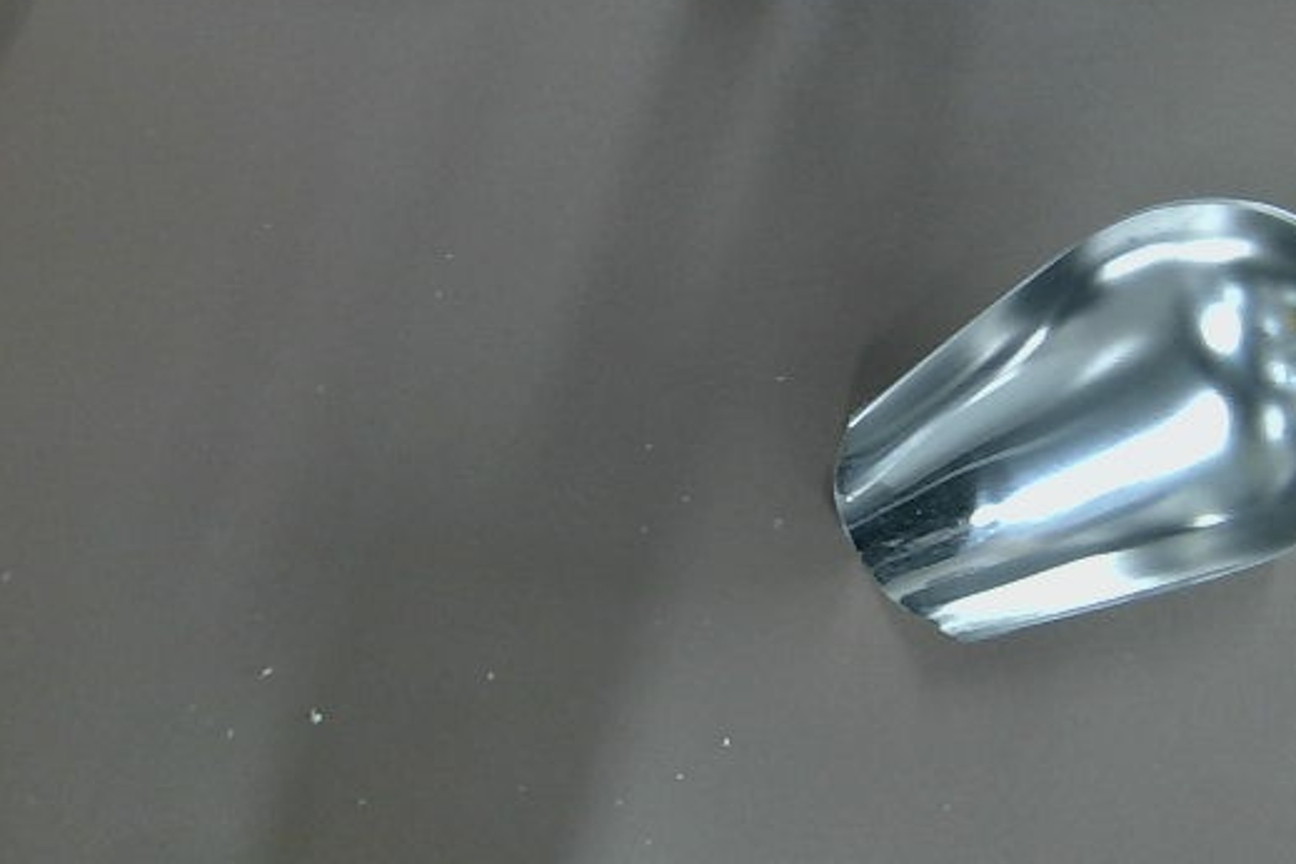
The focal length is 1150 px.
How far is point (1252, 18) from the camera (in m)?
0.353
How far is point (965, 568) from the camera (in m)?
0.320
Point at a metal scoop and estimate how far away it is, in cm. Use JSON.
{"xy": [1124, 423], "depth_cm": 31.8}
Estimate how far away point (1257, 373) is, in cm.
31.4
